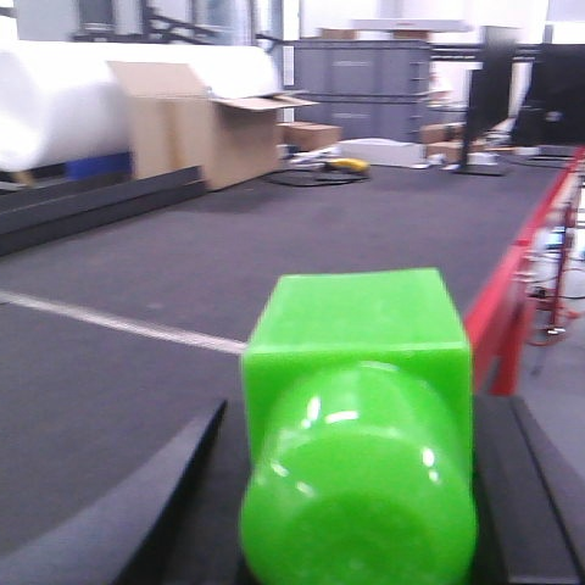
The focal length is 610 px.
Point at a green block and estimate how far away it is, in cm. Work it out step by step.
Pixel: (360, 390)
Opposite edges: (248, 426), (472, 426)
Span in pixels = 472 - 248 = 224 px
Real span ~ 3.5 cm
Depth = focal length * real span / span in pixels = 610 * 3.5 / 224 = 9.5 cm
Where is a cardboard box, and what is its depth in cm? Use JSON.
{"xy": [206, 135], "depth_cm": 162.2}
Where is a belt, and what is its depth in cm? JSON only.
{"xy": [128, 269], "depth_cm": 108.9}
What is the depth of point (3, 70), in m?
1.685
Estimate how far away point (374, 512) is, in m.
0.079
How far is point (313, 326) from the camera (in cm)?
10.5
